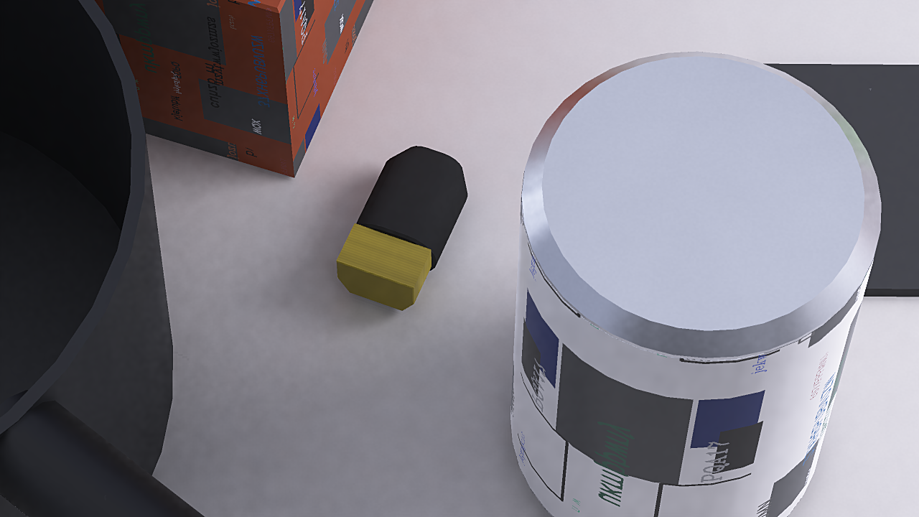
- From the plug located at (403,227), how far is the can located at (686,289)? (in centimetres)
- Around 13.1 centimeters
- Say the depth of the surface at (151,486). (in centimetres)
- Around 51.7 centimeters
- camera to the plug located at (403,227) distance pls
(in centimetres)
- Around 64.3 centimeters
